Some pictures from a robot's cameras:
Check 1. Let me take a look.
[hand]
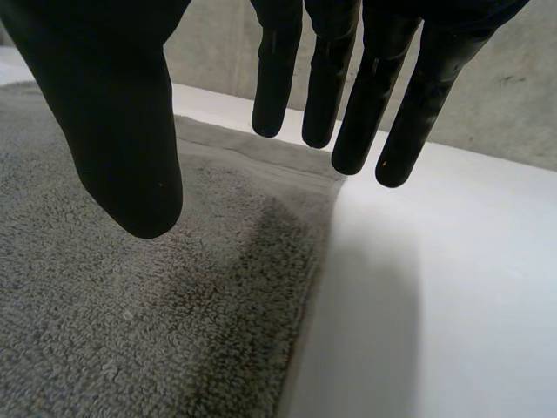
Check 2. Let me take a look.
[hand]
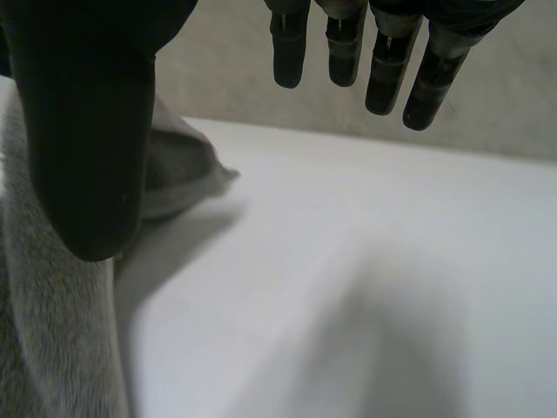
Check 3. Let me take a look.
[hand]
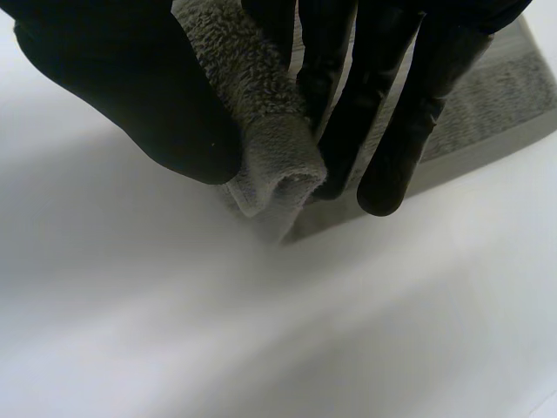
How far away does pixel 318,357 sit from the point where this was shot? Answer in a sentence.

I'd estimate 10.6 inches.

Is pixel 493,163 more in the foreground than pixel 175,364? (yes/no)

No.

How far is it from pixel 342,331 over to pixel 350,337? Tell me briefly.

Just about 0.3 inches.

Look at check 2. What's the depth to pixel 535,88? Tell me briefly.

Estimated at 21.3 inches.

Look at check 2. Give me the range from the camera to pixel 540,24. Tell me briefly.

20.0 inches, roughly.

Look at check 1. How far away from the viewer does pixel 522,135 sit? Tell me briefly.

Depth: 19.4 inches.

